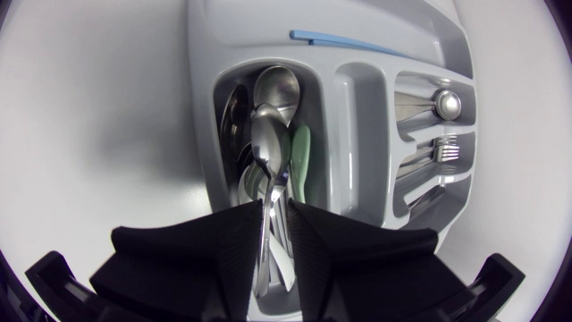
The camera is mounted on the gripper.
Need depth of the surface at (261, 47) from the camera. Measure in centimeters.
Measured from the camera, the surface at (261, 47) is 9.4 cm away.
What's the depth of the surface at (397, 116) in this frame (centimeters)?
From the viewpoint of this photo, the surface at (397, 116) is 18.2 cm away.
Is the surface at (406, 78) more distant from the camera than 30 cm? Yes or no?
no
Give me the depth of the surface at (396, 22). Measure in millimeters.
The distance from the camera to the surface at (396, 22) is 173 mm.
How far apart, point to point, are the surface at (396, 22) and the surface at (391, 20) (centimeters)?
The vector from the surface at (396, 22) to the surface at (391, 20) has a length of 1.1 cm.
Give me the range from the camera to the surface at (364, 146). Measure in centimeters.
The depth of the surface at (364, 146) is 14.5 cm.
